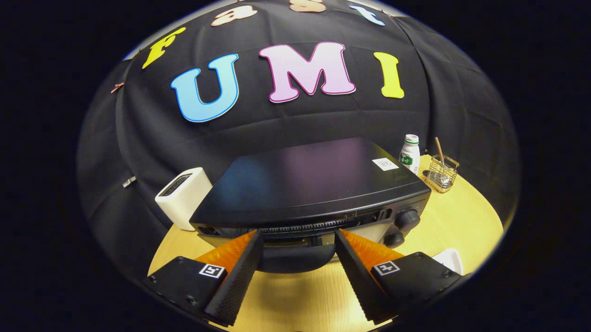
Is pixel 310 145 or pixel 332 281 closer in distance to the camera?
pixel 332 281

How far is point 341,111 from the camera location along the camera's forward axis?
1.923ft

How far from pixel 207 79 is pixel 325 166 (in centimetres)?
62.6

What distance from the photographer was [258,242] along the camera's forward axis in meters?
0.12

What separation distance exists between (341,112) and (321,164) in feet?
1.50

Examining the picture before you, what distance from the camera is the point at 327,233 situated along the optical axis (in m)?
0.14

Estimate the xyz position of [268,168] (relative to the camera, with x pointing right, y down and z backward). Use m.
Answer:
(-0.046, 0.005, -0.260)

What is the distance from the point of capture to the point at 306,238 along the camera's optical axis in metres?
0.14

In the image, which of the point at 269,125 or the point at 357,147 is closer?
the point at 357,147

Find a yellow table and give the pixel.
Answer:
[445, 221]

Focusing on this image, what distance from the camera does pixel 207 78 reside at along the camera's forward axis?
1.478 feet

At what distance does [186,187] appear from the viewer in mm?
355

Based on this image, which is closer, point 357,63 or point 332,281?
point 332,281

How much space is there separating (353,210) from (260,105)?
55.1 centimetres

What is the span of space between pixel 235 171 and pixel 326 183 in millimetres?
176

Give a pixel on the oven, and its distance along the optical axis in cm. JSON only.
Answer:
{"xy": [314, 189], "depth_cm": 18.1}

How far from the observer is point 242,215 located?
0.520 feet

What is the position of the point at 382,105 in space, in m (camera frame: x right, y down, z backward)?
(0.403, -0.332, -0.585)

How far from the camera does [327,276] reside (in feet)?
0.68
